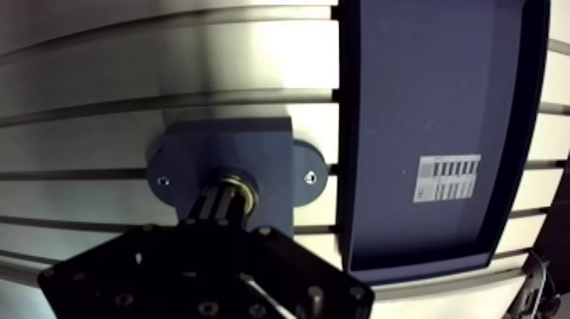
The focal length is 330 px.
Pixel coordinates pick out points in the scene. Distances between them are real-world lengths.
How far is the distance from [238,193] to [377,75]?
10.3cm

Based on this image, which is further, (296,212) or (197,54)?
(296,212)

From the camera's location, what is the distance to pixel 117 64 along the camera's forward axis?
17.8 centimetres

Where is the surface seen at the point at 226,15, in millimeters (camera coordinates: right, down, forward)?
(-32, -89, 172)

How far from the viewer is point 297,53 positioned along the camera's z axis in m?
0.18

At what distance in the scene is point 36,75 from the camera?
17.6cm

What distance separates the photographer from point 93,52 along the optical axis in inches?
6.80

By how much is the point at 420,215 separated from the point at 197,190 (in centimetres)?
15.7

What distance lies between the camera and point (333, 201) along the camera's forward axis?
0.22 m

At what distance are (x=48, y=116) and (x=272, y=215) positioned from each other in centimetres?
18.2

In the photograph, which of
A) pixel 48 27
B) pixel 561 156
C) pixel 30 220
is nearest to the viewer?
pixel 48 27

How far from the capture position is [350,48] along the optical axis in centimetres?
16.5

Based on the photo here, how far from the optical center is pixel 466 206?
0.22 metres

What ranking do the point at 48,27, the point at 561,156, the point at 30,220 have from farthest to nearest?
the point at 30,220
the point at 561,156
the point at 48,27

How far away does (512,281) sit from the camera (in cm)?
26.1

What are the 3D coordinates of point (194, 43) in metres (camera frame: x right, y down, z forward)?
(-0.050, -0.072, 0.174)

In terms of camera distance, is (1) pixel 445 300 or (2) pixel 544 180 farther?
(1) pixel 445 300

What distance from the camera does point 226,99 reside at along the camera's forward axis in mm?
194

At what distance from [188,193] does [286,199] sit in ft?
0.19

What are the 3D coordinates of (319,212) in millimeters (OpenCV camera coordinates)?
(27, 31, 227)

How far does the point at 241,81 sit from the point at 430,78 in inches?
4.48

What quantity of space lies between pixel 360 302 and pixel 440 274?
0.561 ft

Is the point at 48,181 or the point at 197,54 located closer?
the point at 197,54
